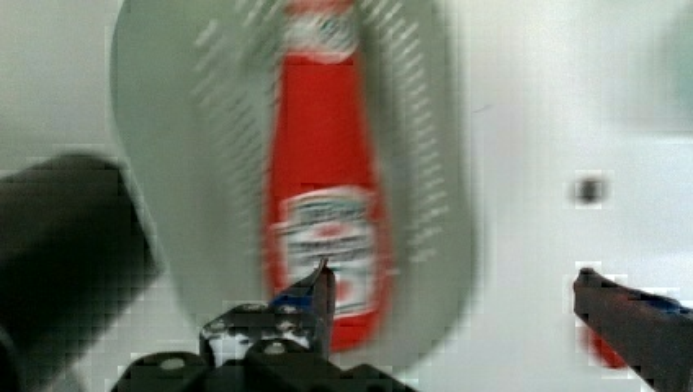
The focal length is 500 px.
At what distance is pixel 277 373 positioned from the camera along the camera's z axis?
0.308ft

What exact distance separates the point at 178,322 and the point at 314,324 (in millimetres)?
221

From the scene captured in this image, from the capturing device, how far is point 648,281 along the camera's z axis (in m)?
0.298

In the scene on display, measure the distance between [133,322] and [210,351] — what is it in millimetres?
229

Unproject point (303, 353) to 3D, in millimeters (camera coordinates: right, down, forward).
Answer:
(-10, 33, 101)

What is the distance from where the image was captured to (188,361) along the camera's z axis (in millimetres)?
96

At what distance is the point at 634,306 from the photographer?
5.39 inches

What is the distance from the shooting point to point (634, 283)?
299 mm

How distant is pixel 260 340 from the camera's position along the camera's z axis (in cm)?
10.8

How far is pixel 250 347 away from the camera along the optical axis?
4.25 inches

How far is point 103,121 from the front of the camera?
0.310 m

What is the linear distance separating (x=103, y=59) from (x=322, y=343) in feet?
0.857

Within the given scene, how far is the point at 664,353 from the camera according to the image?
0.404 feet

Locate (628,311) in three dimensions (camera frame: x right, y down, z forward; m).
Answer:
(0.075, 0.033, 0.139)

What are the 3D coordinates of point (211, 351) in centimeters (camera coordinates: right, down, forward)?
(-3.1, 3.5, 10.8)
